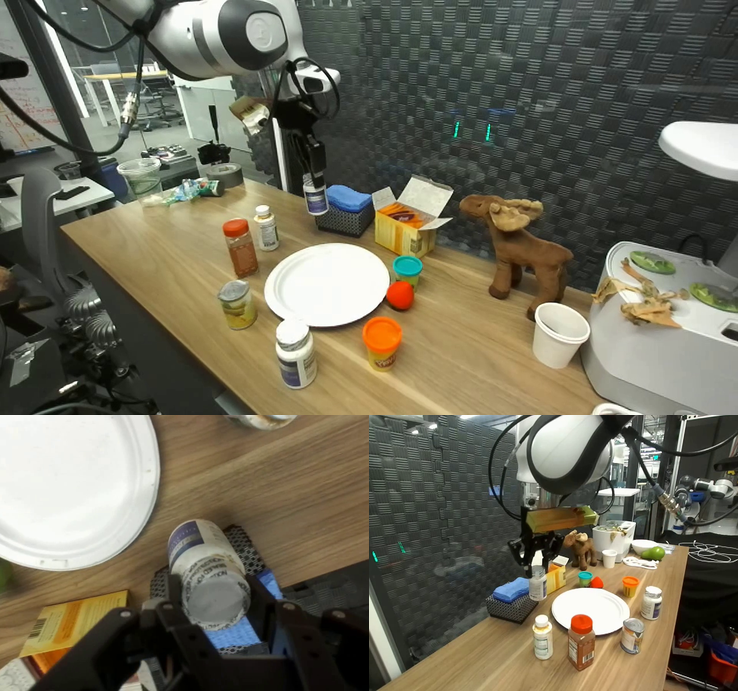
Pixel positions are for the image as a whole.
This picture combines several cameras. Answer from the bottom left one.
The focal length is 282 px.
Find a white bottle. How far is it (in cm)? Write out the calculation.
Pixel: (200, 545)
Endpoints: (181, 583), (242, 562)
Apparent span = √((242 − 181)² + (583 − 562)²) = 65 px
Physical span ≈ 3.8 cm
Distance from the camera = focal length × physical span ÷ apparent span = 282 × 3.8 ÷ 65 = 16.5 cm
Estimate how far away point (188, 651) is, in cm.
8.9
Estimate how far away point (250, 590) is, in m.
0.152
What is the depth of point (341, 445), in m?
0.270
